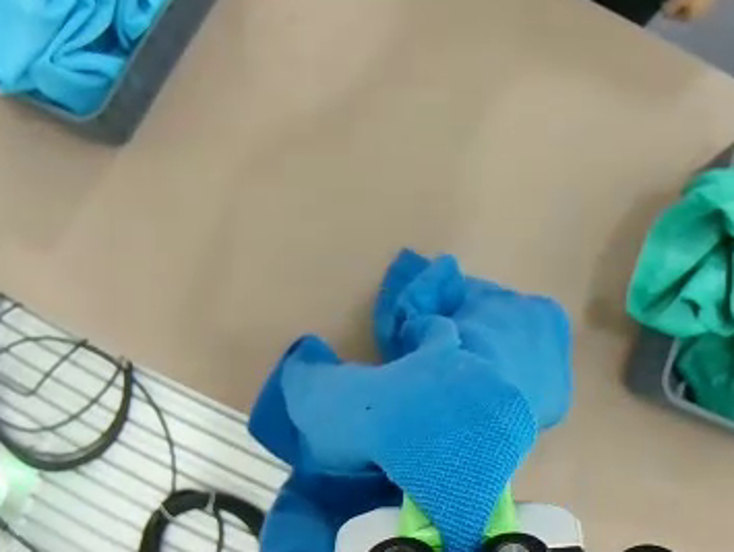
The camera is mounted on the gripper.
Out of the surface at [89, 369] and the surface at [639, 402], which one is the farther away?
surface at [89, 369]
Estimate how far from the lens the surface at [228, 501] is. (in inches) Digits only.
34.2
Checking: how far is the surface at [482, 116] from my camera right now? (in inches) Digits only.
31.7
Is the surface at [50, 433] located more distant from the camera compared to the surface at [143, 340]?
Yes.
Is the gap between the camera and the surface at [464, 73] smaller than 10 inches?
No.
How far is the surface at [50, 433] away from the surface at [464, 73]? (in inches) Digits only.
26.0
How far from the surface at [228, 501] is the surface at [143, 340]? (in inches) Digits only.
9.3
